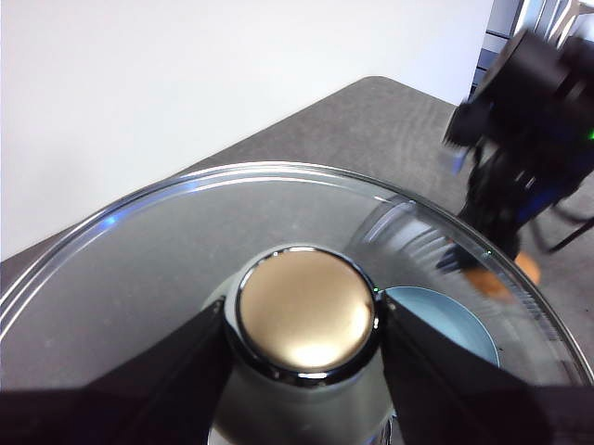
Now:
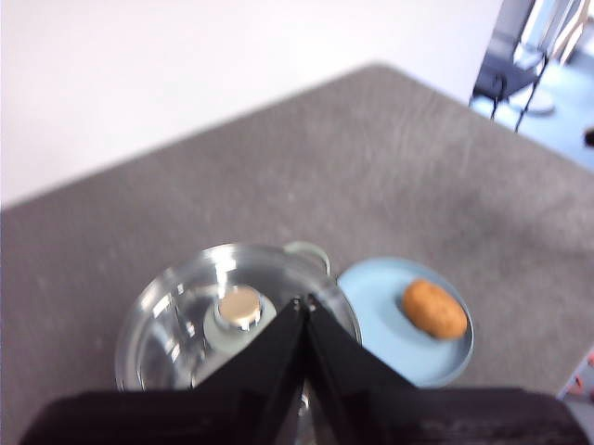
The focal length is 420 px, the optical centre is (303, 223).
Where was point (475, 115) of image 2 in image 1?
hidden
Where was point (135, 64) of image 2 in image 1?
[126, 106]
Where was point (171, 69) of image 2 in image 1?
[163, 107]
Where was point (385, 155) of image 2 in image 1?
[389, 172]
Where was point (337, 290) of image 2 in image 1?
hidden
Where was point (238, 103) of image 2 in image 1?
[234, 131]
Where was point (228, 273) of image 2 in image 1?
hidden
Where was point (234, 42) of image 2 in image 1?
[224, 72]
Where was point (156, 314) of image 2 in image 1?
hidden
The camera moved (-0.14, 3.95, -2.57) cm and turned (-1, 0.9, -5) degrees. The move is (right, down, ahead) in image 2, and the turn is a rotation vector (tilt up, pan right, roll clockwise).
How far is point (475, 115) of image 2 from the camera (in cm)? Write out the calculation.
Same point in image 1: hidden, so can't triangulate
Estimated depth ~ 101.2 cm
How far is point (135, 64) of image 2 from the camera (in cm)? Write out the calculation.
Same point in image 1: (126, 106)
Lens distortion: small
Without the rotation = (126, 106) rotated by (1, -0.9, 5) degrees = (129, 82)
Shift in y = 82 - 64 = 18 px
Pixels from centre = 82 - 223 = -141 px
Depth = (focal length * move down - pixels from centre * move ahead) / shift = (420 * 3.95 - (-141) * (-2.57)) / 18 = (1659 - 362.37) / 18 = 1296.63 / 18 = 72.0 cm
